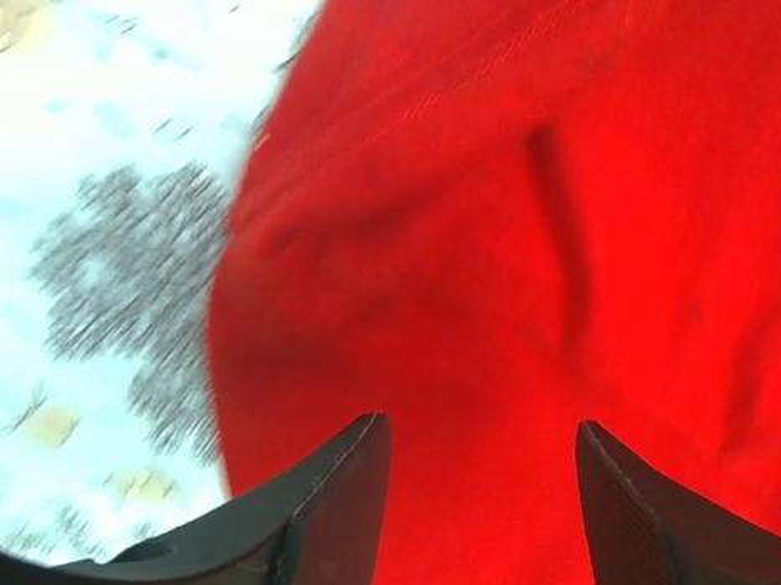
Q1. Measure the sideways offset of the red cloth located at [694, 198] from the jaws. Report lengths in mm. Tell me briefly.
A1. About 55 mm to the right, I think.

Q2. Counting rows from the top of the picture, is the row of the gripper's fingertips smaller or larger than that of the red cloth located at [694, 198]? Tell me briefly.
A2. The row number is larger for the gripper's fingertips.

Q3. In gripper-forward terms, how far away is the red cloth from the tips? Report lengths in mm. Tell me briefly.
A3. Still 56 mm.

